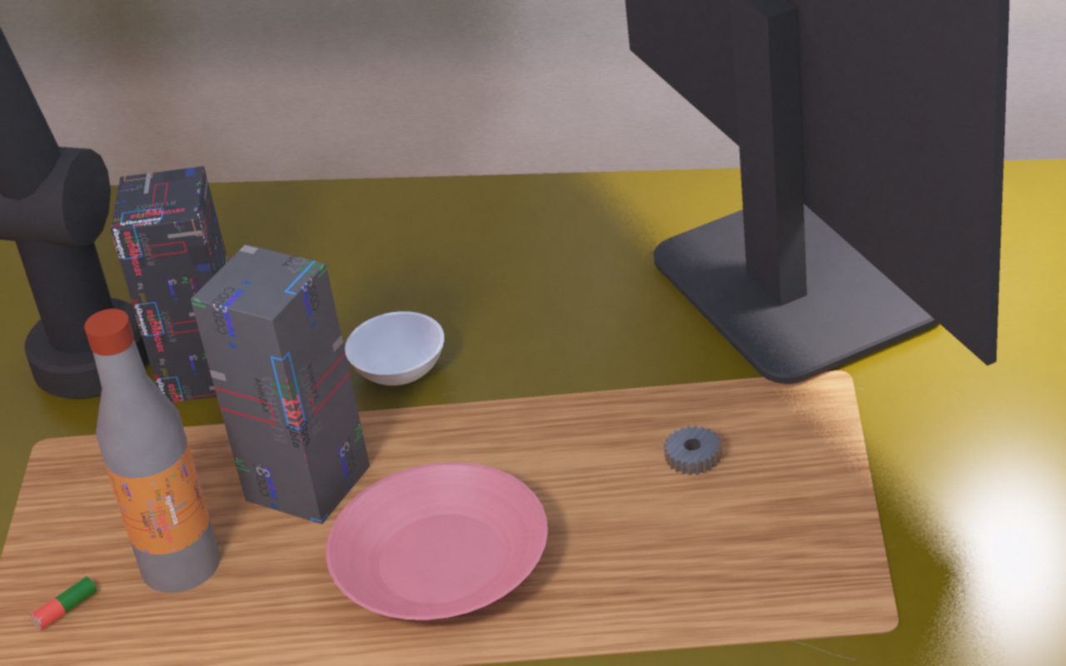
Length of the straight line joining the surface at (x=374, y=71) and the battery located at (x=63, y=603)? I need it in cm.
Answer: 70 centimeters
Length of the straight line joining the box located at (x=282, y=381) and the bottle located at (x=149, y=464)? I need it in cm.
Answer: 11 centimeters
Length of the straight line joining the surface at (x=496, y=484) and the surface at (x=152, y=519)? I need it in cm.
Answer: 25 centimeters
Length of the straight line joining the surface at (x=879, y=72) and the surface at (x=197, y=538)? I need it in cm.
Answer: 59 centimeters
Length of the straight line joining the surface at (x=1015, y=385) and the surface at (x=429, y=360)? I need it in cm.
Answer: 46 centimeters
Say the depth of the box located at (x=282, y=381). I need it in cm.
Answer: 146 centimeters
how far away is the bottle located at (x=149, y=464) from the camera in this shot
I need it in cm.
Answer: 143 centimeters
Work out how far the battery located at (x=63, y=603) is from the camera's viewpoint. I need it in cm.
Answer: 150 centimeters
